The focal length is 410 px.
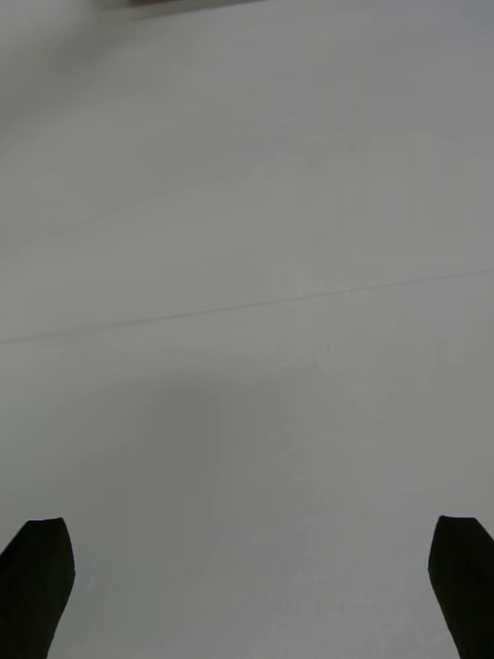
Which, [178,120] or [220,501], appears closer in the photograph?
[220,501]

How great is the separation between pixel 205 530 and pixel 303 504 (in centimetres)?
7.3

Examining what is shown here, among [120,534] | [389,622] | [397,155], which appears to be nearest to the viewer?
[389,622]

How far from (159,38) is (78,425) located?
1.571 ft

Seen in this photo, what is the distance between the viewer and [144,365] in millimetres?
342

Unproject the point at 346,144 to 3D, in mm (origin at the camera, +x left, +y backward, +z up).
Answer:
(-108, -413, 192)

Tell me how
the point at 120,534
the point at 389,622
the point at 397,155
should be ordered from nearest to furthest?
the point at 389,622 < the point at 120,534 < the point at 397,155

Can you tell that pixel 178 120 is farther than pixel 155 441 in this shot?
Yes

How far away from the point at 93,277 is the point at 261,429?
0.691ft

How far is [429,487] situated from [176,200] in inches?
13.24

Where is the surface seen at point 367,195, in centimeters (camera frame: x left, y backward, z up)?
(-12.2, -38.8, 13.1)

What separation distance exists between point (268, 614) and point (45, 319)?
0.297 meters

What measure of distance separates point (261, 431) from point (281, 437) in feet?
0.051

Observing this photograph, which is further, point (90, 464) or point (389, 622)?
point (90, 464)

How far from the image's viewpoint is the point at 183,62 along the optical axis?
48.3 cm

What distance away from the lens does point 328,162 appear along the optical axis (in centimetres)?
40.7

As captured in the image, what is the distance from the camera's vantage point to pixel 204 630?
26.8 centimetres

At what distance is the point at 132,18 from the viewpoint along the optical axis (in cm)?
52.3

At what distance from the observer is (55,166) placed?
0.437 m

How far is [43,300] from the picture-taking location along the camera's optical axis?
375 mm

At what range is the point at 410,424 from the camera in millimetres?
306

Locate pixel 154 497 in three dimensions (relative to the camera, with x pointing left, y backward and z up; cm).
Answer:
(6.5, -30.2, -12.5)

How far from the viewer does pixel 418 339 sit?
0.330m
